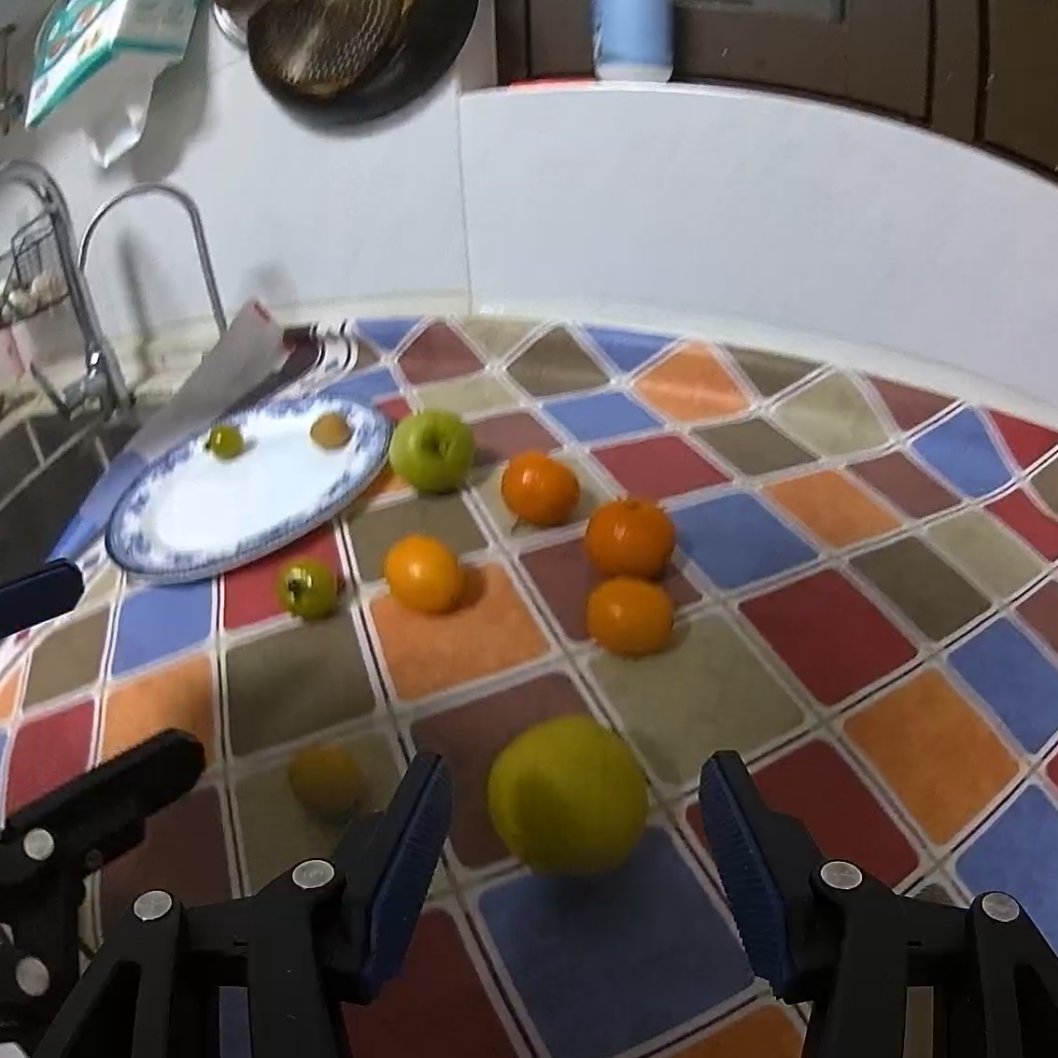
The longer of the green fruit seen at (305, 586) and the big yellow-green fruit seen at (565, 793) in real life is the big yellow-green fruit.
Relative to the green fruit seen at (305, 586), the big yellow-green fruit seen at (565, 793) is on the right in the image.
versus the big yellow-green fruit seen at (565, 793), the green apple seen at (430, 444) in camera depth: farther
